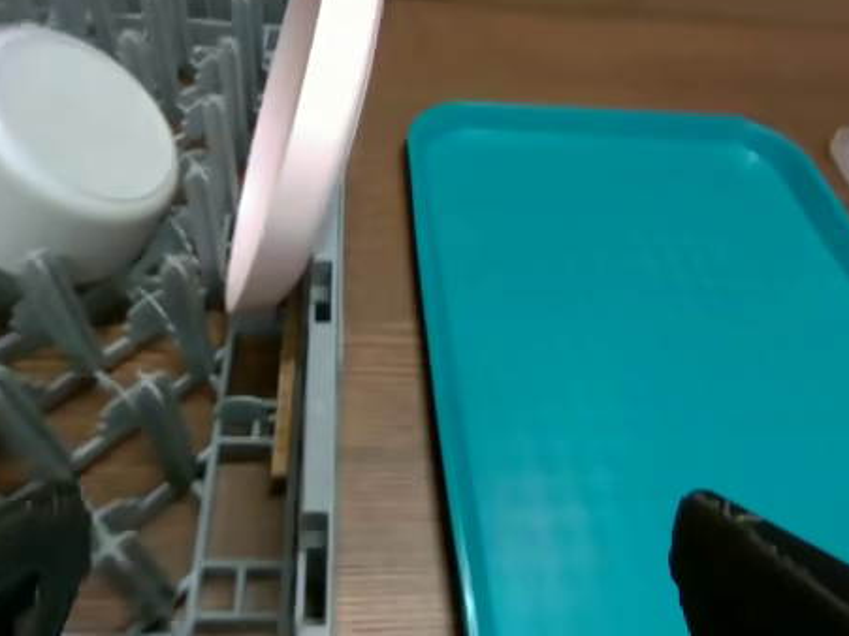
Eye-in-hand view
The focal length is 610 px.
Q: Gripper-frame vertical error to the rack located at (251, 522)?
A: The gripper should go 12.8 cm down.
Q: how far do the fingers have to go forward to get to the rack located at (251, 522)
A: About 12.1 cm along the axis.
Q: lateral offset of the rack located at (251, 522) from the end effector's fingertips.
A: 5.6 cm left, more or less.
